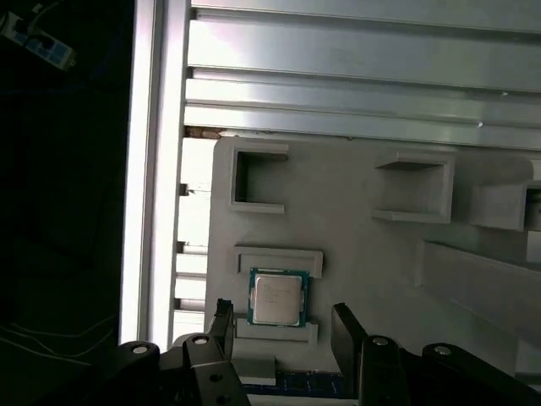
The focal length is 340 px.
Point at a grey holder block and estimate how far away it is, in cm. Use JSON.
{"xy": [416, 194], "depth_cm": 22.0}
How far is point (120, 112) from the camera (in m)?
1.059
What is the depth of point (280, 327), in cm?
21.8
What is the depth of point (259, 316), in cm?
21.4
